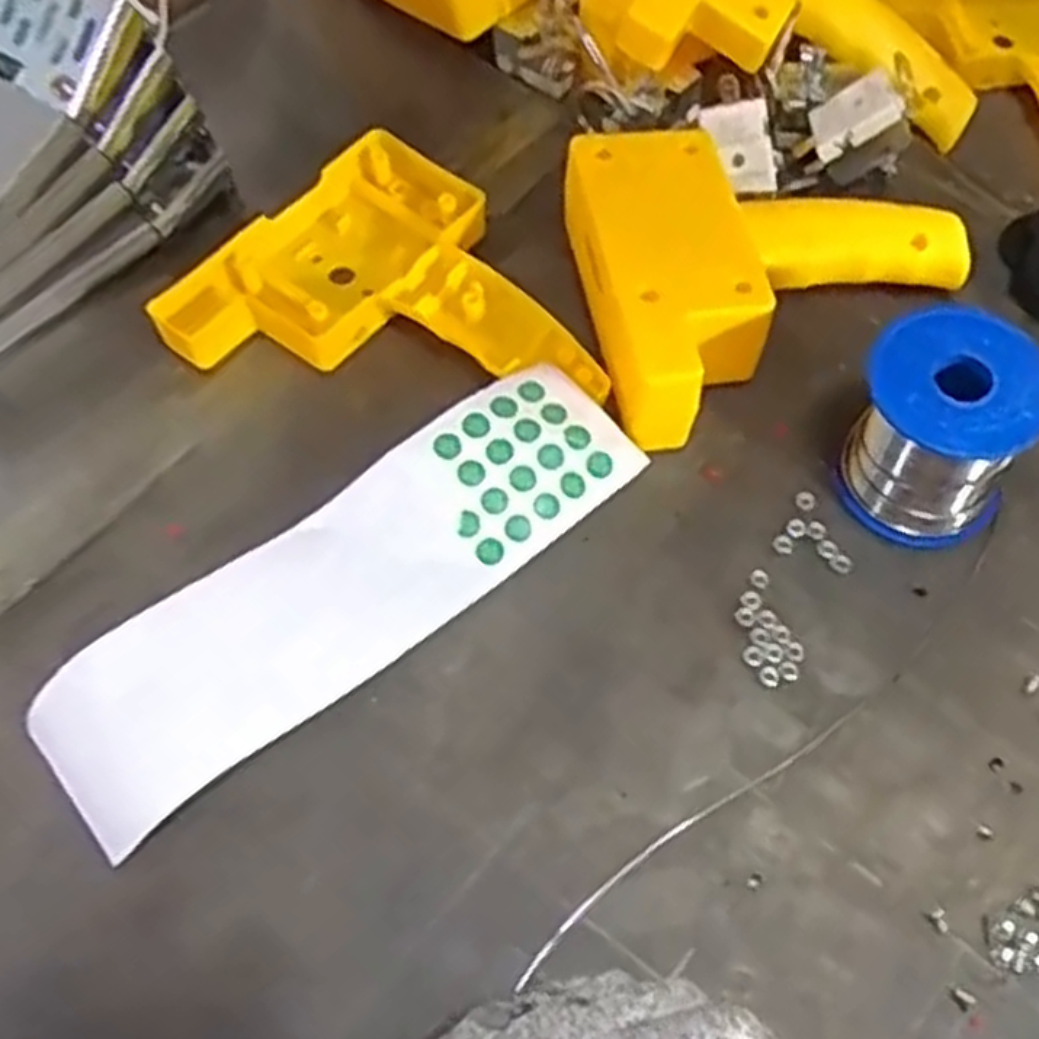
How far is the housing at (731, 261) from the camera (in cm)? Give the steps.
Opposite edges: (570, 251), (970, 251)
Physical size ≈ 16.0 cm
Size in pixels = 970 - 570 = 400 px
Focal length ≈ 1050 px
Depth = focal length · physical size / size in pixels = 1050 · 16.0 / 400 = 42.0 cm
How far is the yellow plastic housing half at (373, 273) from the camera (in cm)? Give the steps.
Opposite edges: (150, 322), (595, 360)
Physical size ≈ 17.5 cm
Size in pixels = √((595 - 150)² + (360 - 322)²) = 447 px
Depth = focal length · physical size / size in pixels = 1050 · 17.5 / 447 = 41.1 cm
